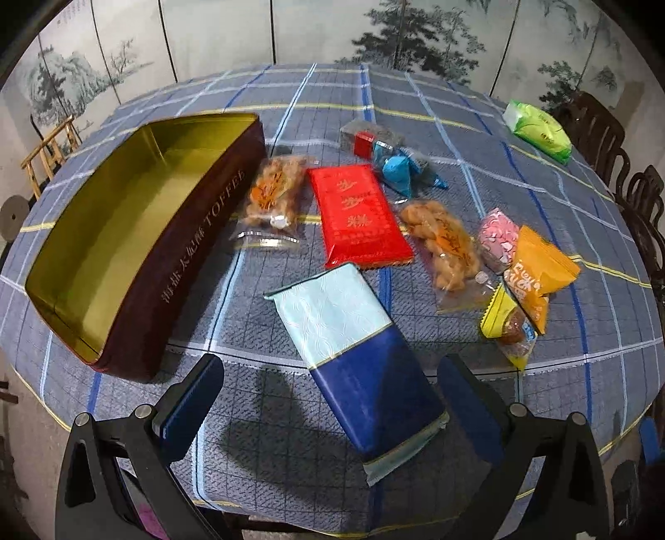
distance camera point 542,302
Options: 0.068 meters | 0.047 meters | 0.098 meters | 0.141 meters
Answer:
0.141 meters
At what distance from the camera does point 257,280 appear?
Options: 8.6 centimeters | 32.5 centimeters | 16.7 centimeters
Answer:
16.7 centimeters
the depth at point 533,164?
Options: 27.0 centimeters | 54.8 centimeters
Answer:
27.0 centimeters
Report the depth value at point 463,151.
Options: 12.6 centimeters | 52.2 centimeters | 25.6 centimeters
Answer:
25.6 centimeters
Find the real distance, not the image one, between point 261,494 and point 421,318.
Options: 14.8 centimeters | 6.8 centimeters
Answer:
14.8 centimeters
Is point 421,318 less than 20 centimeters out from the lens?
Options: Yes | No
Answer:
Yes
